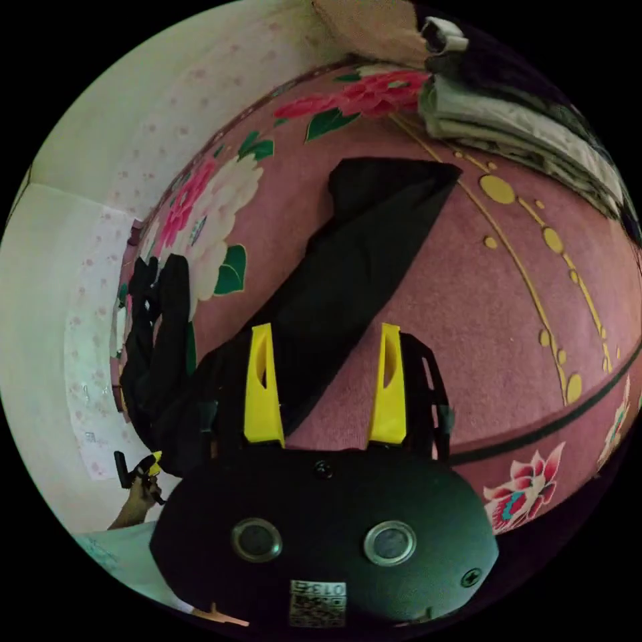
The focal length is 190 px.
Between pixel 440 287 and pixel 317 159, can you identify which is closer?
pixel 440 287

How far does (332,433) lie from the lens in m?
0.249

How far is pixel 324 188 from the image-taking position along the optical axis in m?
0.316

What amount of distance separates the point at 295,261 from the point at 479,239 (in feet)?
0.959

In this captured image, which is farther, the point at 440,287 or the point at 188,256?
the point at 188,256

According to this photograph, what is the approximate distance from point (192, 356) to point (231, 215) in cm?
40.4

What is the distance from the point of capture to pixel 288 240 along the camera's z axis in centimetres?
33.1

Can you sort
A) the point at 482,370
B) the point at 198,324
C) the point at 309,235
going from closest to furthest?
1. the point at 482,370
2. the point at 309,235
3. the point at 198,324

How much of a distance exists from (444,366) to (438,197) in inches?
9.20

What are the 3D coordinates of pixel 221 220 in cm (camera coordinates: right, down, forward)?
(-30.6, -32.1, 47.1)

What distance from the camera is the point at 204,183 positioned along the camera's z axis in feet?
2.120

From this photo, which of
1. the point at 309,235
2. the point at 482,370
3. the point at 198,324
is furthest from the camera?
the point at 198,324

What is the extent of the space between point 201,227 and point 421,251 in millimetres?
685

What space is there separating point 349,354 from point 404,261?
0.473 ft

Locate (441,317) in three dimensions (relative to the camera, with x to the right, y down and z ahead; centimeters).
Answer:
(15.1, -1.1, 21.0)

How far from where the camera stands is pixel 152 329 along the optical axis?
0.631m

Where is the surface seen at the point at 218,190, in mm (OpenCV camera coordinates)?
(-394, -516, 541)

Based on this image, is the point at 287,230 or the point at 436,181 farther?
the point at 287,230

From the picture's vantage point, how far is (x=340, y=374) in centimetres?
25.5

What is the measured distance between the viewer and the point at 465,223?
19.6 cm

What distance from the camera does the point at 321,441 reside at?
25.3 centimetres

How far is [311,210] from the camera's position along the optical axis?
1.051 feet

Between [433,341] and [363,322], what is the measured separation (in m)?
0.094
